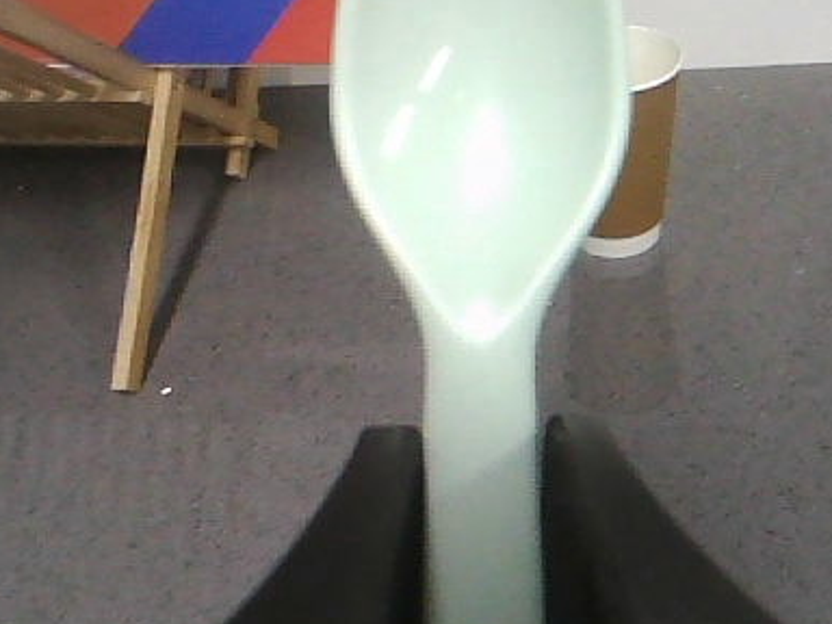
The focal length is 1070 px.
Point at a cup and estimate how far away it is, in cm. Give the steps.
Position in the image: (633, 217)
Edges: (618, 256), (663, 35)
Span in pixels = √((663 - 618)² + (256 - 35)²) = 226 px
Real span ≈ 14.3 cm
Distance from the camera = focal length · real span / span in pixels = 1070 · 14.3 / 226 = 67.7 cm
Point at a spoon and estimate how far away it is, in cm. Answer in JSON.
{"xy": [479, 59], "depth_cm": 13.7}
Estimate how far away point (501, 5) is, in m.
0.140
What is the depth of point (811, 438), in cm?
55.3
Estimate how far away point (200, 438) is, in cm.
60.2
